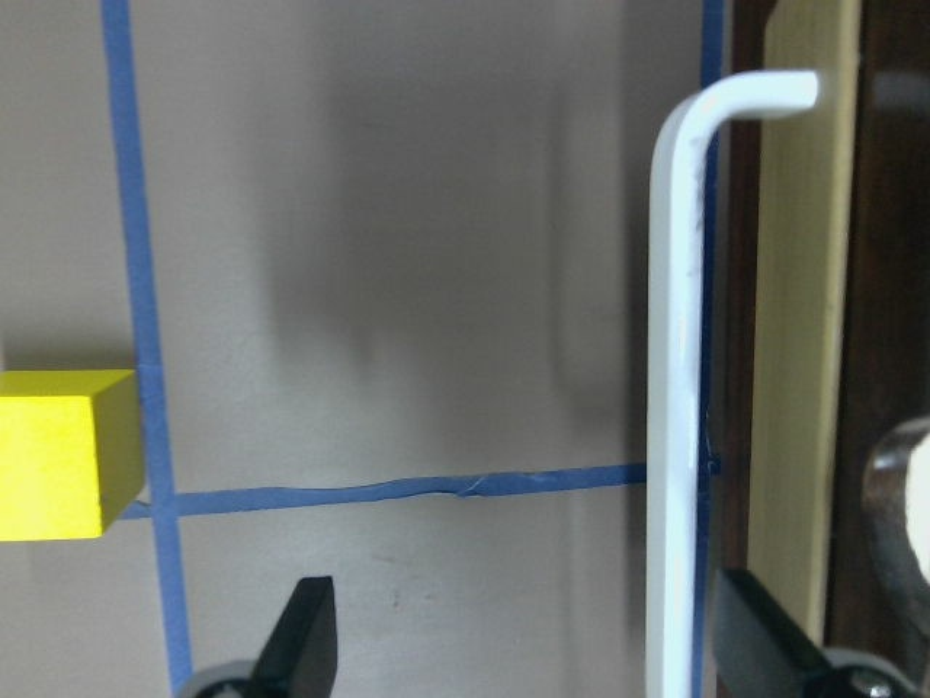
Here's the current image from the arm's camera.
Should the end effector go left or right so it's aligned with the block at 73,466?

From what I can see, left.

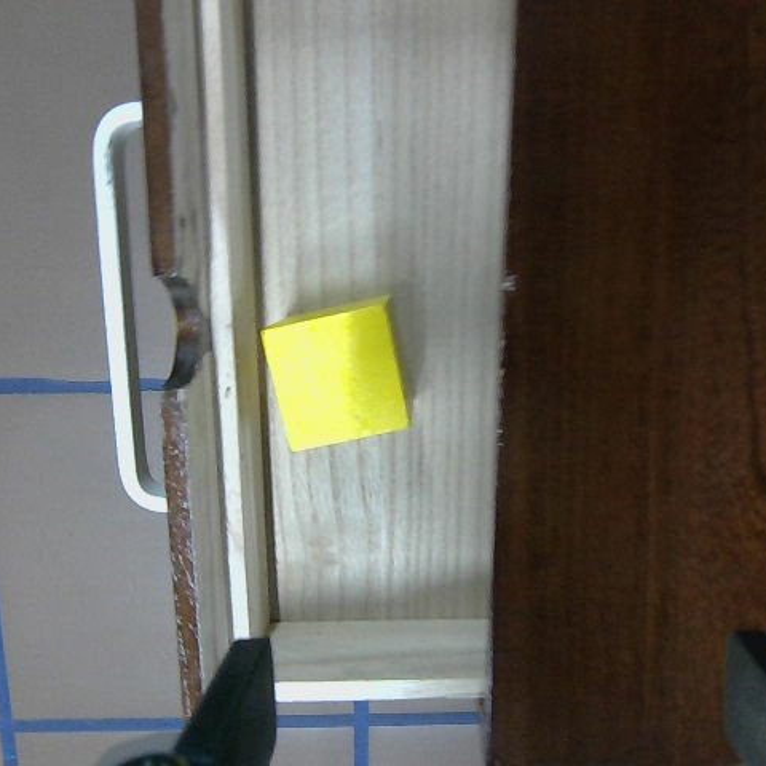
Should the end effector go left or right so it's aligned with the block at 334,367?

From what I can see, left.

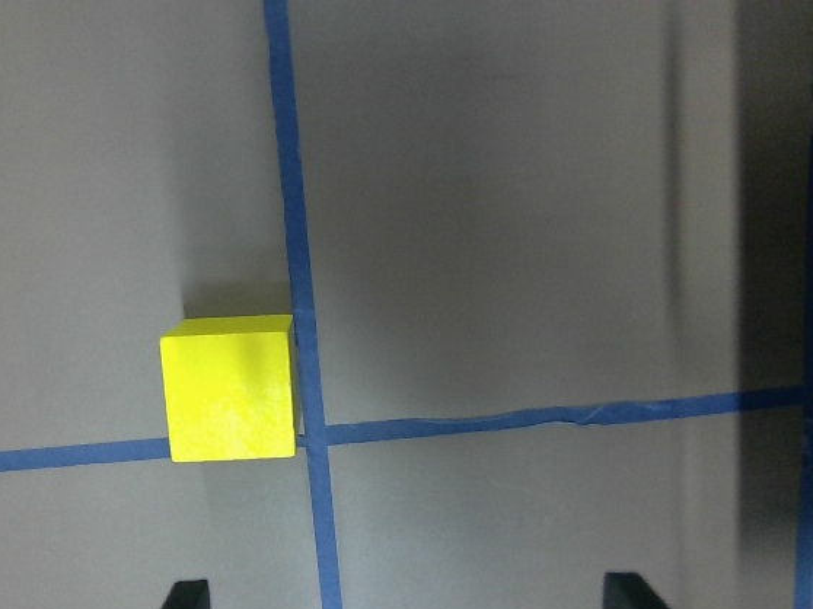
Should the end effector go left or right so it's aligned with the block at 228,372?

From what I can see, left.

